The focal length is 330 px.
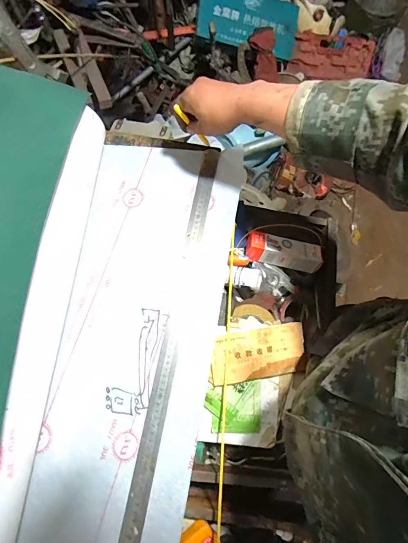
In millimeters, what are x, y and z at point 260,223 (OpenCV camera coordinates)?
(118, -101, 688)

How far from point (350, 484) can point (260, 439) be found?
35.6cm

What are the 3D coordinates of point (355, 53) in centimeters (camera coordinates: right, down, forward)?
(75.3, -108.6, 162.5)

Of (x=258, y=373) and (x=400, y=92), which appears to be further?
(x=258, y=373)

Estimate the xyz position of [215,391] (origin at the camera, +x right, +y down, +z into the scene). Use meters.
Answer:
(0.019, 0.208, 0.565)

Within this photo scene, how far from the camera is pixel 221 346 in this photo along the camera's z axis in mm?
571

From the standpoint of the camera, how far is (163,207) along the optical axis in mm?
581

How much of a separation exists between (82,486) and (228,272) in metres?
0.40

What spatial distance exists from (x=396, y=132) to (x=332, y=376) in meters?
0.26

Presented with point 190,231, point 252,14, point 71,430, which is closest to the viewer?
point 71,430

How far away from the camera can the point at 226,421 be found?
567 millimetres

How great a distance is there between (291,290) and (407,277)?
0.99 meters

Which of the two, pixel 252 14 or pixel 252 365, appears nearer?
pixel 252 365

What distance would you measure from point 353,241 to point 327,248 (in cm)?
92.0

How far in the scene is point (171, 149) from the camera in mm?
620

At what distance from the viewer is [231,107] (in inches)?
17.44

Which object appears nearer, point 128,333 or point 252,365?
point 128,333

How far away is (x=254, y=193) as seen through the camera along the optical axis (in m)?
1.25

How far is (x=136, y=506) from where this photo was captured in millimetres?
450

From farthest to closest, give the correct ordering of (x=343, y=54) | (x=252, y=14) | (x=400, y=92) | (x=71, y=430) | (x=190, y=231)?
1. (x=343, y=54)
2. (x=252, y=14)
3. (x=190, y=231)
4. (x=71, y=430)
5. (x=400, y=92)

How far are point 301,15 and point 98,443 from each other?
1.85 meters

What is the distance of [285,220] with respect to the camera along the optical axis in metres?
0.69

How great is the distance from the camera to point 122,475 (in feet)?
1.51
